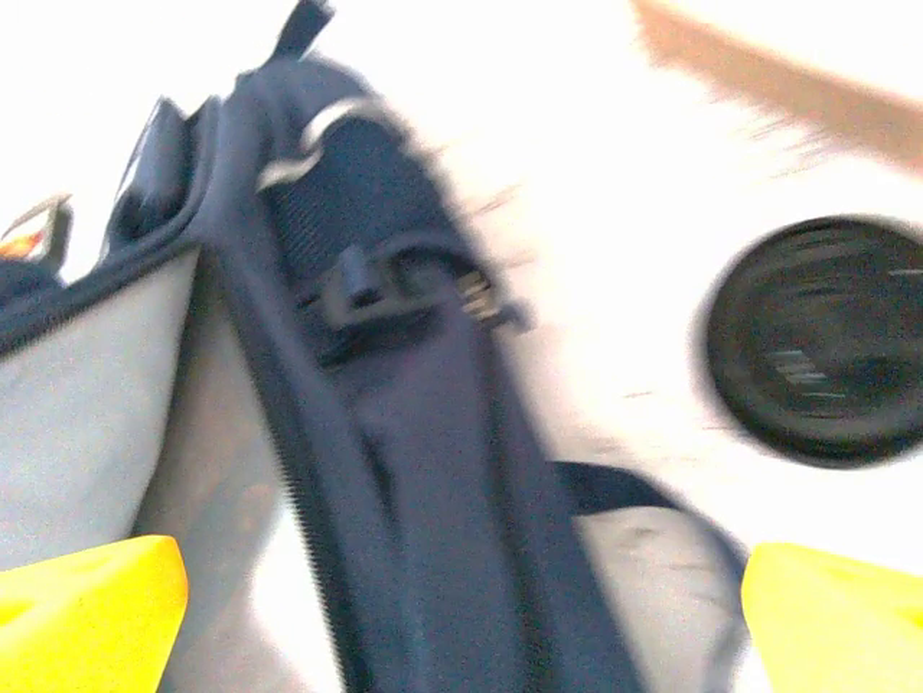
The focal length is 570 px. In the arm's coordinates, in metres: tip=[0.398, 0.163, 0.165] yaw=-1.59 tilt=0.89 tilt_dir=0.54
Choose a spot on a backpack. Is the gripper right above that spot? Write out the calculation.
Backpack: at (303, 267)
Spot straight below the gripper: (685, 540)
Error right in the picture: about -0.121 m
Error up in the picture: about 0.109 m
Picture right, in the arm's axes = (cos(yaw), sin(yaw)) = (cos(-1.59), sin(-1.59)) = (-0.019, -1.000)
Picture up, in the arm's axes = (-sin(yaw), cos(yaw)) = (1.000, -0.019)
Move = error right * picture right + error up * picture up = -0.121 * (-0.019, -1.000) + 0.109 * (1.000, -0.019) = (0.111, 0.119) m
Target = tip + move = (0.398, 0.163) + (0.111, 0.119) = (0.509, 0.282) m
Length of the move = sqrt(0.111^2 + 0.119^2) = 0.163 m
Lined up (within 0.02 m)? 0.163 >= 0.02, so no
